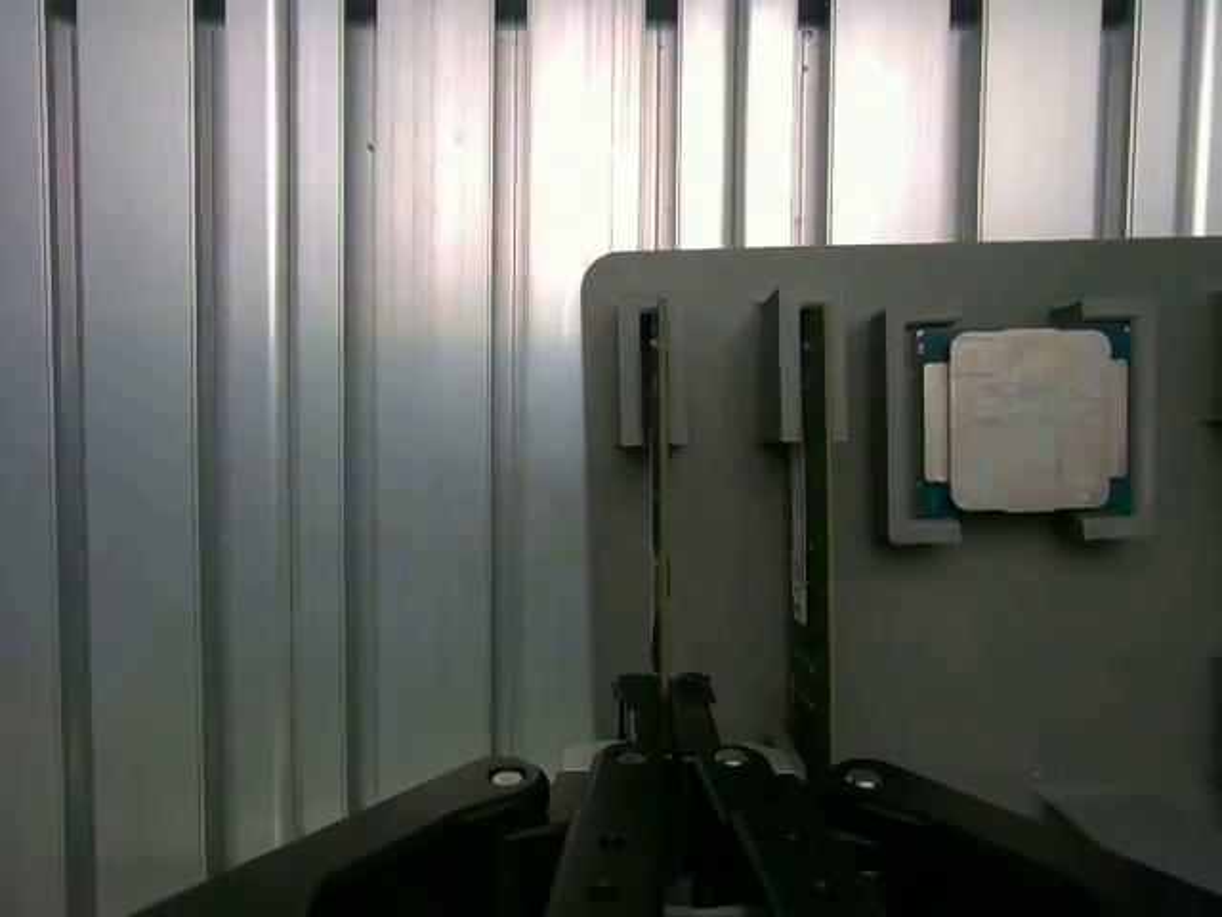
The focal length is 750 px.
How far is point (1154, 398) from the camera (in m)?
0.177
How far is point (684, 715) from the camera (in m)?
0.127
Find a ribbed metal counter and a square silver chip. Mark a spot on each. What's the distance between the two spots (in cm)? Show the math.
Ribbed metal counter: at (287, 480), depth ≈ 20.2 cm
Square silver chip: at (1030, 421), depth ≈ 17.7 cm
Difference in the image plane ≈ 18.7 cm
Depth difference = 20.2 − 17.7 = 2.5 cm
Distance = √(difference in the image plane² + depth difference²) = √(18.7² + 2.5²) = 18.9 cm
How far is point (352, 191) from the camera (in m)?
0.199
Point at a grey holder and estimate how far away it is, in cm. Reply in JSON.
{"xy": [955, 650], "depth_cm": 19.2}
